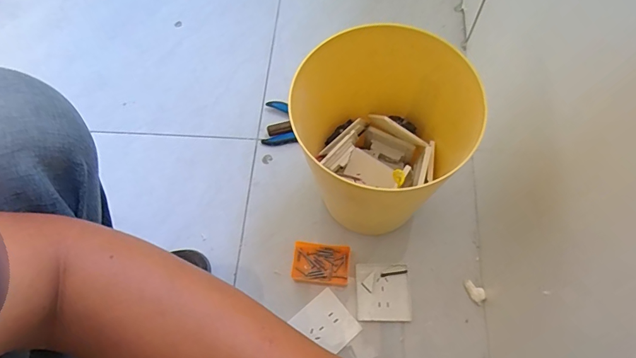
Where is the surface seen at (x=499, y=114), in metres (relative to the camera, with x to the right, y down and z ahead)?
(0.311, -0.111, 0.687)

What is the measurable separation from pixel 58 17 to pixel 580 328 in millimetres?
1236

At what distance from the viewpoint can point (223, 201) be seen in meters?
0.738

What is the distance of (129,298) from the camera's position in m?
0.246

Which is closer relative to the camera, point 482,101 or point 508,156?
point 482,101

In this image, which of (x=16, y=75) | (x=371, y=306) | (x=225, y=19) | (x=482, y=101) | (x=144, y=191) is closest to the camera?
(x=16, y=75)

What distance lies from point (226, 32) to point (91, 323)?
0.782 metres

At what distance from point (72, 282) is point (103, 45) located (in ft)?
2.804

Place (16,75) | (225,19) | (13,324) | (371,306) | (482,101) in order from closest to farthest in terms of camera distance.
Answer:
1. (13,324)
2. (16,75)
3. (482,101)
4. (371,306)
5. (225,19)

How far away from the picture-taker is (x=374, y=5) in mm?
900

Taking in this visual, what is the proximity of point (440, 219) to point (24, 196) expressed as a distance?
1.944 ft

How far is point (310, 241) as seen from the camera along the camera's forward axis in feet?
2.282

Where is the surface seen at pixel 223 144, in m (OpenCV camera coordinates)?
(-0.188, -0.068, 0.792)

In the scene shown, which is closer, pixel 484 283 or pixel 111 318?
pixel 111 318

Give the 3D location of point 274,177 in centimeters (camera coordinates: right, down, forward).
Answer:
(-8.2, -0.3, 75.7)

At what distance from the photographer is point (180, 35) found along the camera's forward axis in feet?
3.011

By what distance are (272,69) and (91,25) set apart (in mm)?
479

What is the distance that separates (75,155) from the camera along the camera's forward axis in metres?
0.315

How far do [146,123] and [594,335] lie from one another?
85.6 cm

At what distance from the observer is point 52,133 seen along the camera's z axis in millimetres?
291

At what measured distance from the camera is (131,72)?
0.880m

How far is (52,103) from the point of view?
0.995ft

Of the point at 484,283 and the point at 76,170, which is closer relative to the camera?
the point at 76,170
